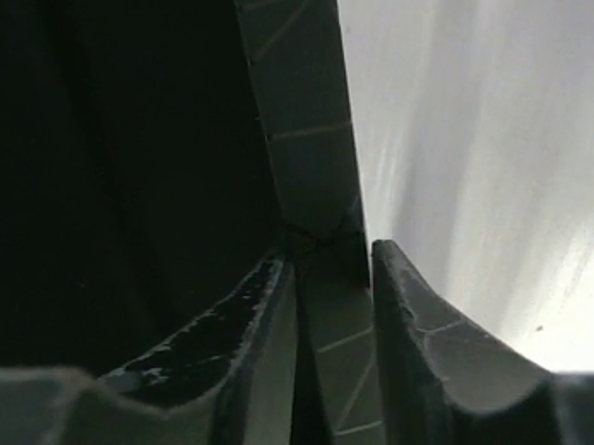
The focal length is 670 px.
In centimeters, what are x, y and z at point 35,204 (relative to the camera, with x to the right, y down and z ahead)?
(-4.9, -0.4, 13.0)

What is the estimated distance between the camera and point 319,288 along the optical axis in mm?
138

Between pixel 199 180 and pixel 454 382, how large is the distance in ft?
0.217

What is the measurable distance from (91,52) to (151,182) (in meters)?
0.026

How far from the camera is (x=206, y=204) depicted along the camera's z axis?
0.416 ft

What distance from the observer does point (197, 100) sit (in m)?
0.114

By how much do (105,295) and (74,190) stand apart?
0.024 meters

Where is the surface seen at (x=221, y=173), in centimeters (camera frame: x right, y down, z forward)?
(-1.3, -0.9, 12.2)

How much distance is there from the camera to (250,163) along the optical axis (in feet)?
0.392

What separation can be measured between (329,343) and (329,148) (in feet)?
0.147

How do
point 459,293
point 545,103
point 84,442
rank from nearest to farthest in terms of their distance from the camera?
point 84,442, point 545,103, point 459,293

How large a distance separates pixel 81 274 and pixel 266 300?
1.96 inches

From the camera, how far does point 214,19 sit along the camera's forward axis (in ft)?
0.343

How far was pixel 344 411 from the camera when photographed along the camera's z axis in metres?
0.153

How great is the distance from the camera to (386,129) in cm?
19.6

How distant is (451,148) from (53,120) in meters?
0.106

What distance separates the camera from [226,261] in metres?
0.134

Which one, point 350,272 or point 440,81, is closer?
point 350,272

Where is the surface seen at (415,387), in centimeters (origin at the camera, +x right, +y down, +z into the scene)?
(1.3, 1.8, 7.2)

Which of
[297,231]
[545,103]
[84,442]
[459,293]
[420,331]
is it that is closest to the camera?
[84,442]

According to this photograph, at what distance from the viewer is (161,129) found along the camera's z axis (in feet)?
0.389

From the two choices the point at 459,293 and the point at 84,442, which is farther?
the point at 459,293

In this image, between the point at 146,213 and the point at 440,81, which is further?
the point at 440,81
